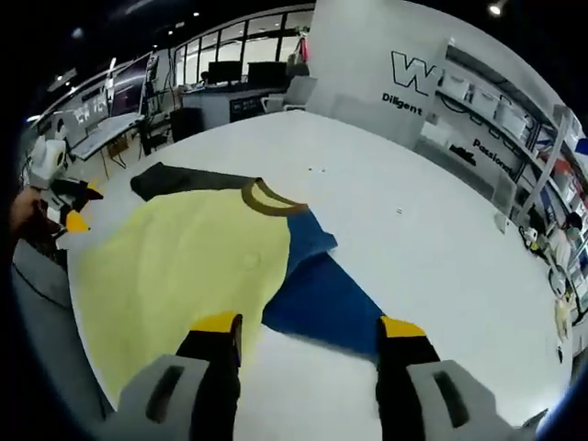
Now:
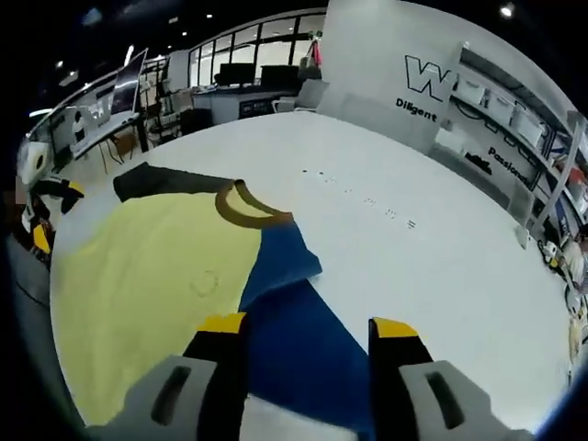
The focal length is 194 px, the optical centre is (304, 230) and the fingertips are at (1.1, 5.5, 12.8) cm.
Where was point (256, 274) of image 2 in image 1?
[290, 250]
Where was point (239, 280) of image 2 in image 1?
[278, 256]
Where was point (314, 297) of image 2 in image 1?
[333, 264]
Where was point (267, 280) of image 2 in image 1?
[299, 254]
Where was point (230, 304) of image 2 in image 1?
[273, 274]
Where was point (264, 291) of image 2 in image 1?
[298, 262]
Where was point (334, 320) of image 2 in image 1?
[350, 282]
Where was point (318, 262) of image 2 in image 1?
[334, 239]
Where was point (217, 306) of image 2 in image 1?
[263, 276]
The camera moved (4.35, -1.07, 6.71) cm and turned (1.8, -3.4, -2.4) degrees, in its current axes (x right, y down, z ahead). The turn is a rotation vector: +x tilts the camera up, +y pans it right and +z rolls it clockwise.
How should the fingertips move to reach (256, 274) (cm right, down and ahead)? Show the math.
In image 1: (290, 250)
Lens distortion: small
With the camera's turn undone = (290, 250) rotated by (-1.8, 3.4, 2.4) degrees = (301, 256)
Parallax in x = 301 − 256 = 45 px
Pixels from centre = 301 − 304 = -3 px
Depth = (focal length × move right − pixels from centre × move ahead) ÷ parallax = (194 × 4.35 − (-3) × 6.71) ÷ 45 = (843.9 − (-20.13)) ÷ 45 = 864.03 ÷ 45 = 19.2 cm
Right of the camera ≈ -5.0 cm
Down from the camera ≈ 4.5 cm
From the fingertips = (right, down, depth) − fingertips = (-5.0, 4.5, 19.2) − (1.1, 5.5, 12.8) = (-6.1, -1.0, 6.4) cm
Between the fingers? no
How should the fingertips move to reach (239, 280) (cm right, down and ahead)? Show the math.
In image 1: (278, 256)
Lens distortion: too large to triangulate
Estimated depth ≈ 18.3 cm
Right of the camera ≈ -6.6 cm
Down from the camera ≈ 5.1 cm
From the fingertips = (right, down, depth) − fingertips = (-6.6, 5.1, 18.3) − (1.1, 5.5, 12.8) = (-7.7, -0.4, 5.5) cm
Between the fingers? no
